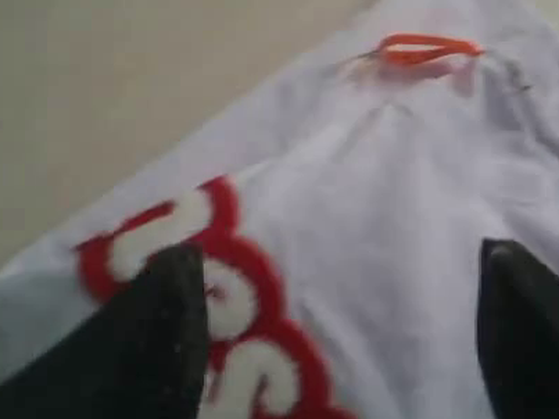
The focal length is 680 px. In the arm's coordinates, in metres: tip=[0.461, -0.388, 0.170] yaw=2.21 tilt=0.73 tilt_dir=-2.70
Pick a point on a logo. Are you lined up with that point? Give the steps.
Logo: pixel (257, 341)
Spot straight below the gripper: (259, 334)
Error right in the image ≈ 0.000 m
Error up in the image ≈ -0.004 m
Image right, in the arm's axes = (cos(yaw), sin(yaw)) = (cos(2.21), sin(2.21)) = (-0.597, 0.803)
Image up, in the arm's axes = (-sin(yaw), cos(yaw)) = (-0.803, -0.597)
Move = error right · image right + error up · image up = 0.000 · (-0.597, 0.803) + (-0.004) · (-0.803, -0.597) = (0.003, 0.002) m
Target = tip + move = (0.461, -0.388) + (0.003, 0.002) = (0.464, -0.386) m
Distance to move = √(0.003² + 0.002²) = 0.004 m
Lined up (within 0.02 m)? 0.004 < 0.02, so yes
